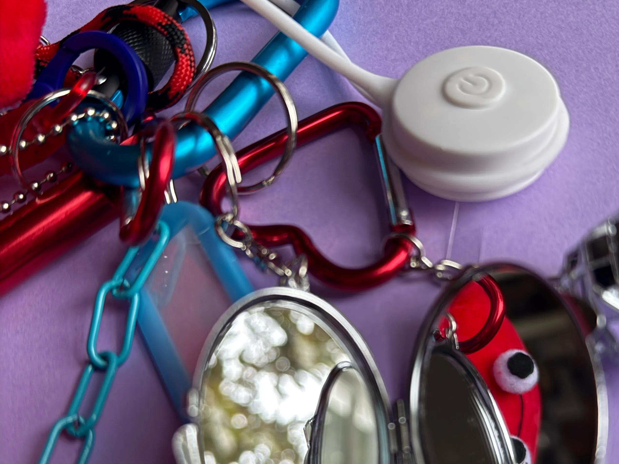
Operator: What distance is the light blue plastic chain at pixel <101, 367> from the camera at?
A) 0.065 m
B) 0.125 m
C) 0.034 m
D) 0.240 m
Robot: D)
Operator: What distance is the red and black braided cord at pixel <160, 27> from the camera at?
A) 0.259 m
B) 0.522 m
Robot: A)
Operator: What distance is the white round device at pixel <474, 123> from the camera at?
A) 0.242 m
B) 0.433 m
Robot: A)
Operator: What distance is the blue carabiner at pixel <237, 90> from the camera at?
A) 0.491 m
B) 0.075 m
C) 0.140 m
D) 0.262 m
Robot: D)
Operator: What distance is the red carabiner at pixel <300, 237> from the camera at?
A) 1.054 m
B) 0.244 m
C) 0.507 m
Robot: B)
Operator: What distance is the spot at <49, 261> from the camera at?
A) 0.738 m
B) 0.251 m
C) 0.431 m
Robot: B)
